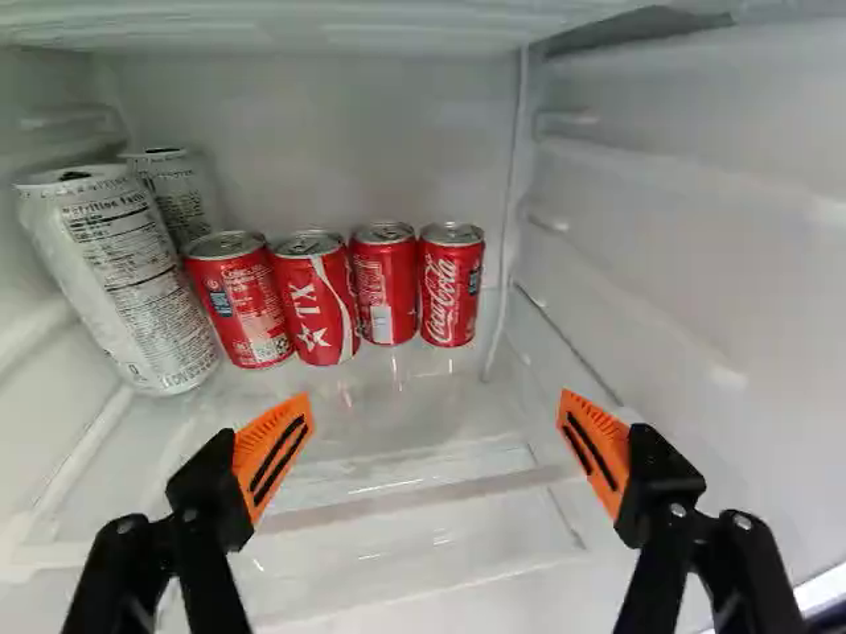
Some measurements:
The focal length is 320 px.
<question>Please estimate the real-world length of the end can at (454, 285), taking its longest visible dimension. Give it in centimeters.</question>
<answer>11.3 centimetres.</answer>
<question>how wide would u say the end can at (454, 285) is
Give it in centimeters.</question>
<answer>5.2 centimetres.</answer>
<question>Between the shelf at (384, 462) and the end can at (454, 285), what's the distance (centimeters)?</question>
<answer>25.3 centimetres.</answer>
